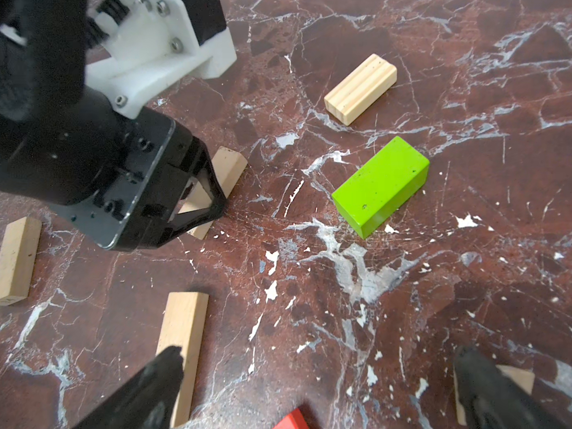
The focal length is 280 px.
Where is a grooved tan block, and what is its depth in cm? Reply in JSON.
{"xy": [359, 90], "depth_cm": 23.3}
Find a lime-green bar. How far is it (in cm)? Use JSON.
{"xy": [392, 176], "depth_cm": 18.0}
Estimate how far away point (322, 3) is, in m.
0.31
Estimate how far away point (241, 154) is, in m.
0.24
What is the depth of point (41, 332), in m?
0.24
